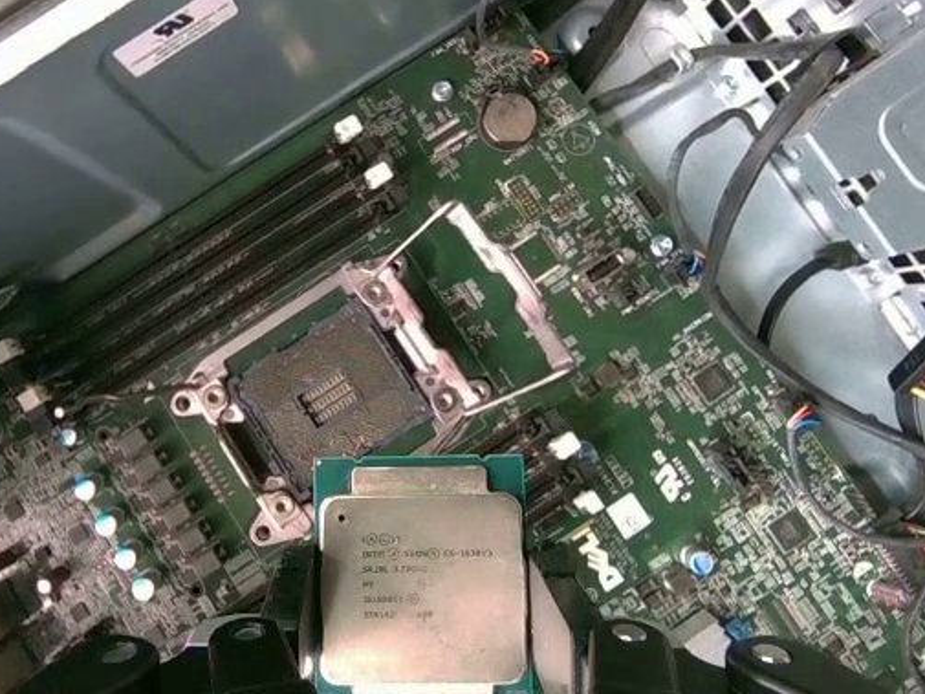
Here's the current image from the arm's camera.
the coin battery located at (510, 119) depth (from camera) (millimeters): 271
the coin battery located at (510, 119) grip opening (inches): 0.9
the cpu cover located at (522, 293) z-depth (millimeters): 268
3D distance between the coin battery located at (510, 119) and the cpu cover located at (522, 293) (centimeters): 6.5
